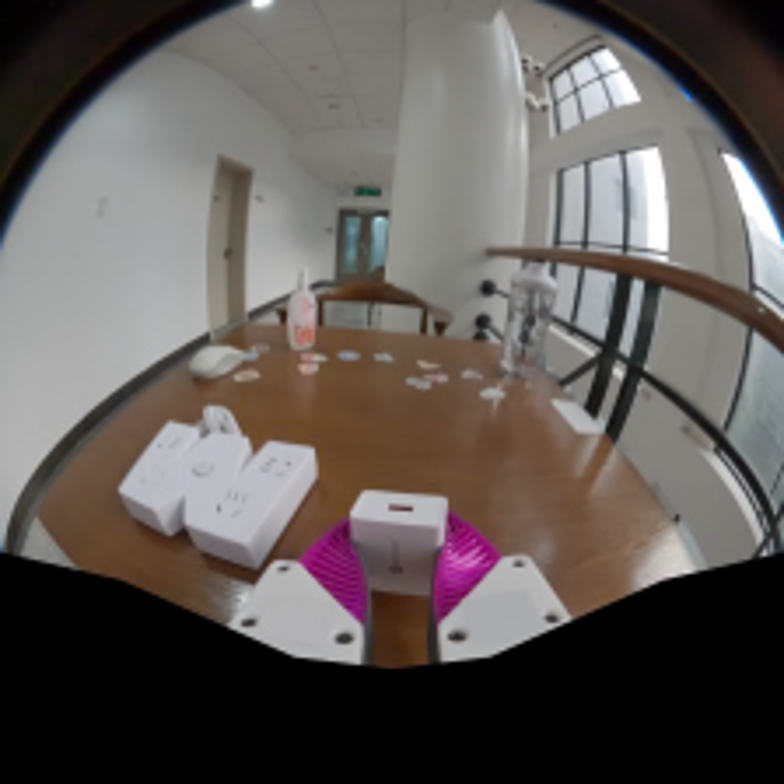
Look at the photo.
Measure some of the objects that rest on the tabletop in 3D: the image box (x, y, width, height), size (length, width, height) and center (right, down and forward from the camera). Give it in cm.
1. white power strip: [186, 441, 132, 129]; [10.7, 6.3, 3.4]; [-10.1, 8.1, 19.6] cm

